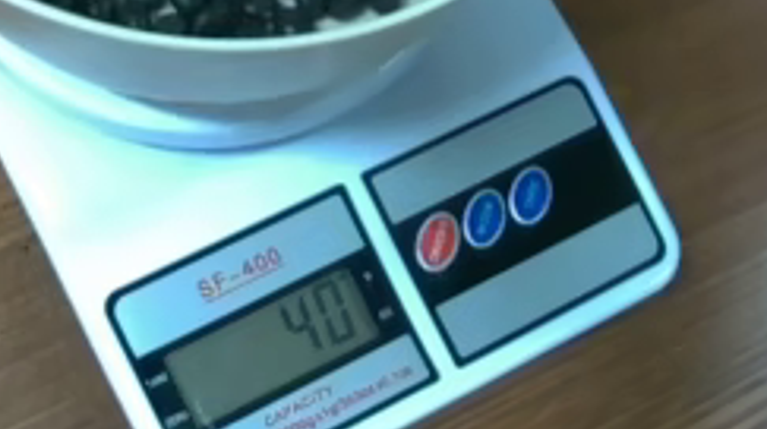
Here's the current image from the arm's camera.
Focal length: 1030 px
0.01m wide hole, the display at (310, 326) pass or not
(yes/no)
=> No.
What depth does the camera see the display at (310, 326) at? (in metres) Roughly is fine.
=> 0.25m.
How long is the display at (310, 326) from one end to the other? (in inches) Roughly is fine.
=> 2in.
